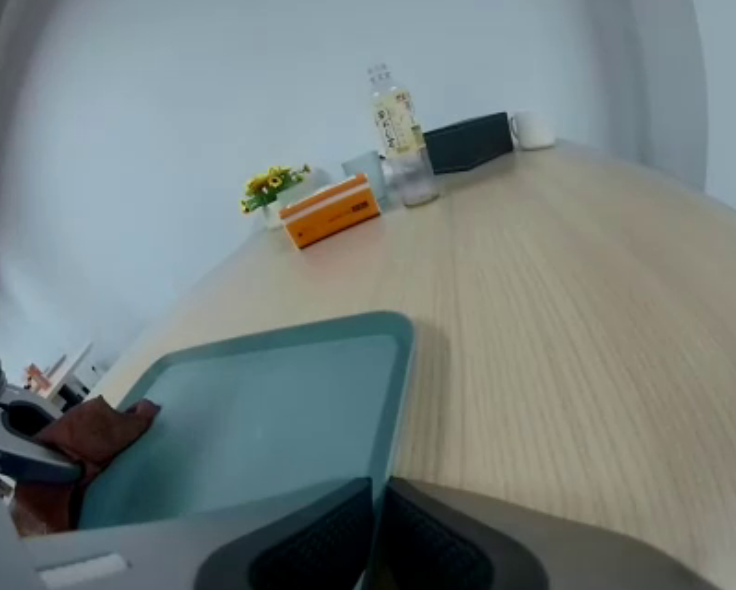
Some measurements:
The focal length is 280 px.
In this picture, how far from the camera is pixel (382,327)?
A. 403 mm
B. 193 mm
B

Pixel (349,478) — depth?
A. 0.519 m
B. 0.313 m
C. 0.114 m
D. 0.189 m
C

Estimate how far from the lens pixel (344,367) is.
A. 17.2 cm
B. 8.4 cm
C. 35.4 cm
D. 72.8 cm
A

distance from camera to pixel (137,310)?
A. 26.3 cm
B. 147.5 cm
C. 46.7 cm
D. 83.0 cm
B

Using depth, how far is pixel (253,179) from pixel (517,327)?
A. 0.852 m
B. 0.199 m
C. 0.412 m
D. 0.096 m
A

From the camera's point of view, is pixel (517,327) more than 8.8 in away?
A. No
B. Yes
A

